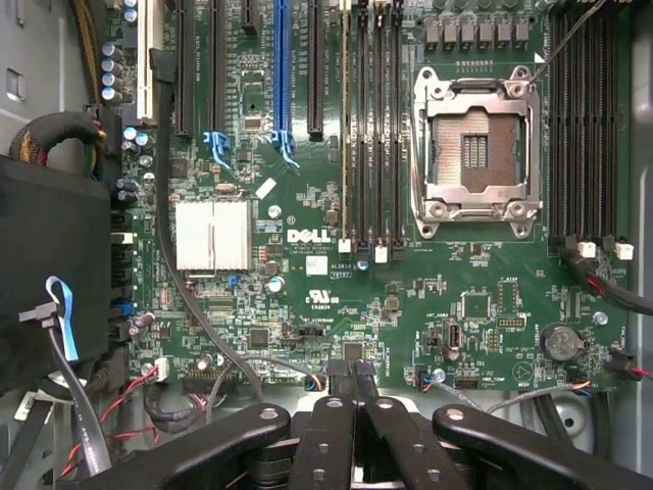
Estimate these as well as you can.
Prompt: Depth reading at the empty processor socket at (480, 153)?
(A) 24 centimeters (B) 106 centimeters (C) 50 centimeters
Response: A

Prompt: In this photo, does the motherboard at (407, 296) lie less than 10 centimeters from the point the shot was taken from?
(A) Yes (B) No
Response: B

Prompt: Let me know the depth of pixel (249, 442).
(A) 9 centimeters (B) 20 centimeters
Response: A

Prompt: What's the depth to pixel (167, 143)?
(A) 12 centimeters (B) 24 centimeters
Response: B

Prompt: Report the depth value at pixel (161, 245).
(A) 3 centimeters (B) 12 centimeters (C) 24 centimeters (D) 6 centimeters
Response: C

Prompt: How far into the scene is pixel (507, 71), counting from the camera?
(A) 8 centimeters (B) 14 centimeters (C) 24 centimeters (D) 41 centimeters
Response: C

